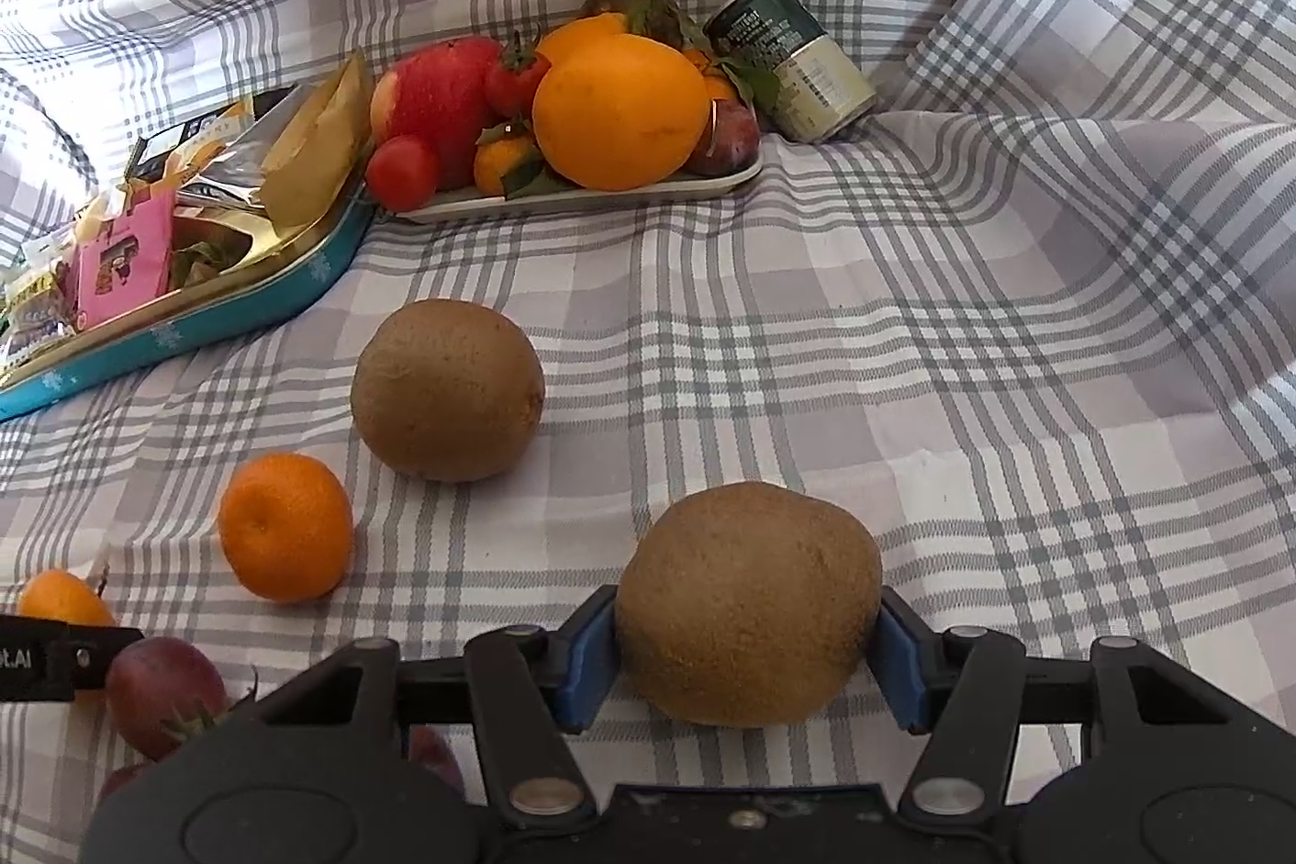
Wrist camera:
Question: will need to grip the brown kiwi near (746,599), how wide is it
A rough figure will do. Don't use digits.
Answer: Five centimetres.

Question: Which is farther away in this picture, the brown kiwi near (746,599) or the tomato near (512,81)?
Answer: The tomato.

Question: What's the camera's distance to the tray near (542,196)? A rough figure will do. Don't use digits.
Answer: Twenty-eight centimetres.

